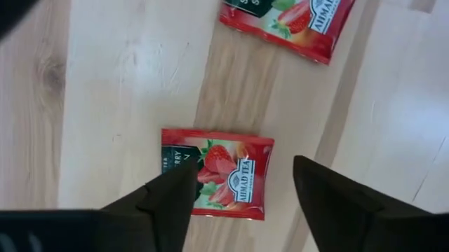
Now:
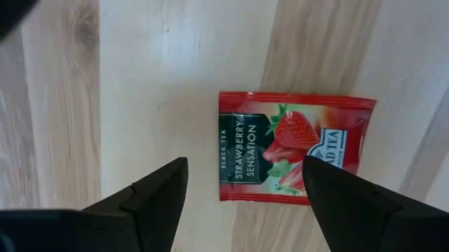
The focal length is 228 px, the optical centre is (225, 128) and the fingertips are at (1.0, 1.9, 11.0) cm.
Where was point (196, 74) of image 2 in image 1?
[144, 114]
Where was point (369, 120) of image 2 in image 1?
[271, 153]
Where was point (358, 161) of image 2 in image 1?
[264, 183]
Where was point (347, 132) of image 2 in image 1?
[256, 162]
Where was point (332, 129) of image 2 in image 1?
[245, 159]
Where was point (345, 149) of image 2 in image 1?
[254, 174]
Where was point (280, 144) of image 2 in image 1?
[209, 169]
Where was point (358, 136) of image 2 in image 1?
[264, 164]
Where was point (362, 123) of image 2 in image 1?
[266, 155]
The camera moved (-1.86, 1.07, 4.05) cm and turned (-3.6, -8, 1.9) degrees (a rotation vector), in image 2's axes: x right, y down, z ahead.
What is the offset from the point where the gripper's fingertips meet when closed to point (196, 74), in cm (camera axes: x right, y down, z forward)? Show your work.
Match in image 1: (144, 114)
Lens distortion: small
Without the rotation = (144, 114) rotated by (3.6, 8, -1.9) degrees = (177, 102)
Disparity in y = 102 - 74 = 28 px
Pixels from centre = 102 - 128 = -26 px
Depth = (focal length * move down - pixels from centre * move ahead) / disparity = (228 * 1.07 - (-26) * 4.05) / 28 = (243.96 - (-105.3)) / 28 = 349.26 / 28 = 12.5 cm
Right of the camera = (x - centre x) * depth / focal length = (196 - 225) * 12.5 / 228 = -1.6 cm
Down from the camera = (y - centre y) * depth / focal length = (74 - 128) * 12.5 / 228 = -3.0 cm
Offset = (right, down, depth) - fingertips = (-1.6, -3.0, 12.5) - (1.0, 1.9, 11.0) = (-2.6, -4.9, 1.5) cm
Between the fingers? no
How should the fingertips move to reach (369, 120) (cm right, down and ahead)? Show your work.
Match in image 1: (271, 153)
Lens distortion: small
Without the rotation = (271, 153) rotated by (3.6, 8, -1.9) degrees = (306, 137)
Disparity in x = 306 - 369 = -63 px
Pixels from centre = 306 - 225 = 81 px
Depth = (focal length * move right - pixels from centre * move ahead) / disparity = (228 * (-1.86) - 81 * 4.05) / (-63) = (-424.08 - 328.05) / (-63) = -752.13 / (-63) = 11.9 cm
Right of the camera = (x - centre x) * depth / focal length = (369 - 225) * 11.9 / 228 = 7.5 cm
Down from the camera = (y - centre y) * depth / focal length = (120 - 128) * 11.9 / 228 = -0.4 cm
Offset = (right, down, depth) - fingertips = (7.5, -0.4, 11.9) - (1.0, 1.9, 11.0) = (6.5, -2.3, 0.9) cm
Between the fingers? no
